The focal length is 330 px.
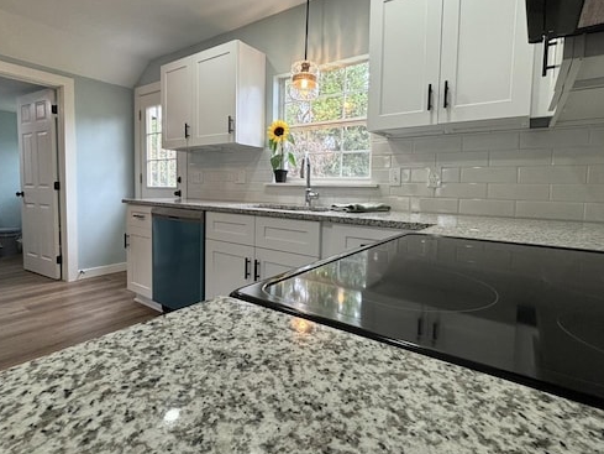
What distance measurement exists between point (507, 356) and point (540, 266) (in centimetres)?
57

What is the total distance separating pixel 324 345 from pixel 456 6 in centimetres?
194

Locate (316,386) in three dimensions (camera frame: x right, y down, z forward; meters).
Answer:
(0.01, 0.15, 0.32)

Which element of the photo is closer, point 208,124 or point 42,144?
point 208,124

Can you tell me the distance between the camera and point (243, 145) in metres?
2.81

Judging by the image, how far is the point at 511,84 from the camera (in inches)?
60.8

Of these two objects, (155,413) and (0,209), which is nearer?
(155,413)

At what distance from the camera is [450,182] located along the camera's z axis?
2075mm

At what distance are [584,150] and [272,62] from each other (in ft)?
7.65

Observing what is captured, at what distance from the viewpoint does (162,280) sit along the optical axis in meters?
2.74

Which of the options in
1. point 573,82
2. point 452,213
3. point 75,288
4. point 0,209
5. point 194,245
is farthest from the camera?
point 0,209

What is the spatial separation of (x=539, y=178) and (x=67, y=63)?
4.51m

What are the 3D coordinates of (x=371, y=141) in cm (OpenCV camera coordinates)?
(51, -64, 240)

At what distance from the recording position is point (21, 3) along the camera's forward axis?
272 cm

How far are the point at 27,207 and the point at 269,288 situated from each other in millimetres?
4883

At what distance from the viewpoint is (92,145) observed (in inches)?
153

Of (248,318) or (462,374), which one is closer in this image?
(462,374)

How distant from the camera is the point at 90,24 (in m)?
3.11

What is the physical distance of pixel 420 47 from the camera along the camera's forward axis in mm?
1769

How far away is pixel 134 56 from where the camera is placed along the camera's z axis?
3.80m

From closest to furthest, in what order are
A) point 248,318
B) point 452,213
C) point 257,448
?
point 257,448 → point 248,318 → point 452,213

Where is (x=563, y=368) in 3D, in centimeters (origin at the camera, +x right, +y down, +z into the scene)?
(28, 15, 36)

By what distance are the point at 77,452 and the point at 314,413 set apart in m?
0.17
